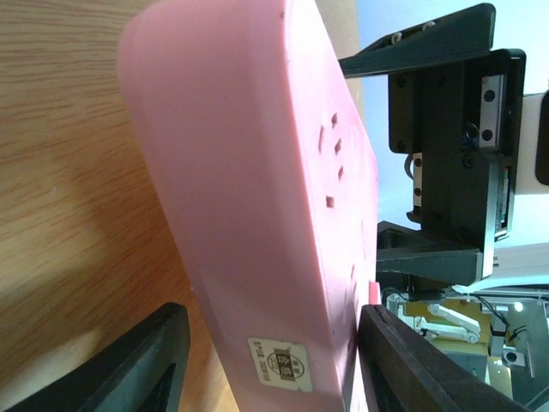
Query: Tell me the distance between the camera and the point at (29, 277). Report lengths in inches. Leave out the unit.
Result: 2.8
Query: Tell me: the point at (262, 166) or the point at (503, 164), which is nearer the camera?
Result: point at (262, 166)
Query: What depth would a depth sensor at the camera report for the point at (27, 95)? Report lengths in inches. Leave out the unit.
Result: 2.8
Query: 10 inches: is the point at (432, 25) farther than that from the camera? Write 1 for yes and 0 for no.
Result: 0
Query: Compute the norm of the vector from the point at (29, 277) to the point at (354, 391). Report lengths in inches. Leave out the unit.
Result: 3.3
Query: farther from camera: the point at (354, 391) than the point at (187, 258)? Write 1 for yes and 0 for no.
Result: 1
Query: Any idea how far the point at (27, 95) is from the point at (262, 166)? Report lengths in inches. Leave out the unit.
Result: 2.2
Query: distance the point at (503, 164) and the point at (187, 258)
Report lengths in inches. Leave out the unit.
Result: 6.7
